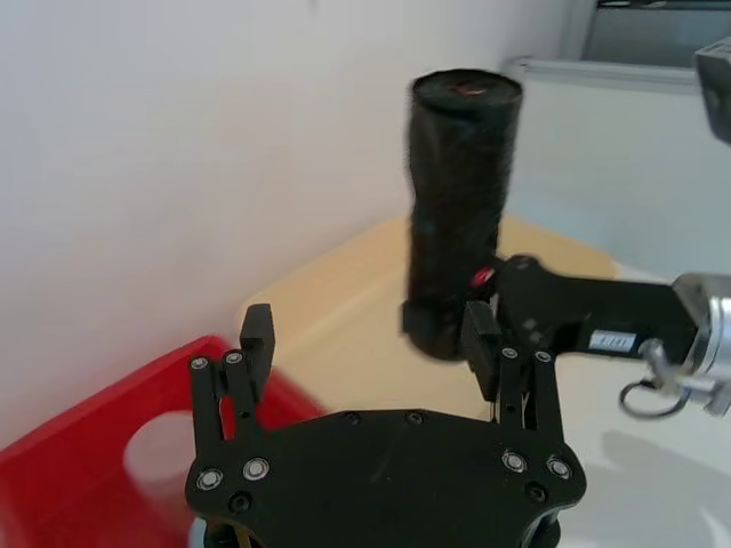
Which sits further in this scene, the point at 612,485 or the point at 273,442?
the point at 612,485

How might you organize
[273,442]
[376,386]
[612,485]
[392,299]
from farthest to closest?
[392,299] → [376,386] → [612,485] → [273,442]

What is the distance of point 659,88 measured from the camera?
67.8 cm

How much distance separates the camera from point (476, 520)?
9.4cm

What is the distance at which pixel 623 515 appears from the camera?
38.3cm

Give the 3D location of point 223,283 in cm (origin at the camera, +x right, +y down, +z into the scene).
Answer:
(-14.8, 0.8, 47.2)

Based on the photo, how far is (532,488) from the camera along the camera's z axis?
0.337 ft

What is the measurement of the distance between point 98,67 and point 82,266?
14.8 centimetres

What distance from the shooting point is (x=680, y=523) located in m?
0.38

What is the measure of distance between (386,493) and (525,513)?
3.0 centimetres

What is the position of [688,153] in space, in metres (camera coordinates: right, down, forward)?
(0.503, -0.190, 0.691)

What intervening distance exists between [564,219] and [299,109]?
0.56 m

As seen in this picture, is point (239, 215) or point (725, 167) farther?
point (725, 167)

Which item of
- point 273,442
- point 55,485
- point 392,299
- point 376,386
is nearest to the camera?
point 273,442

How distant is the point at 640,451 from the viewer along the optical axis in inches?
17.50

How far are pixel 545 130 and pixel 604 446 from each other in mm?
555

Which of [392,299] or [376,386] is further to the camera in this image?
[392,299]

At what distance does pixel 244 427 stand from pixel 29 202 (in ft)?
0.92

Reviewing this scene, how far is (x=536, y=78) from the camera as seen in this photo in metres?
0.77

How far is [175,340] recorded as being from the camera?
441 mm

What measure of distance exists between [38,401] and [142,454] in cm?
11.7

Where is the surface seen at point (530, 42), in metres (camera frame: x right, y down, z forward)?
(0.342, -0.481, 0.918)

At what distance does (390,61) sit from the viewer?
59.6 cm
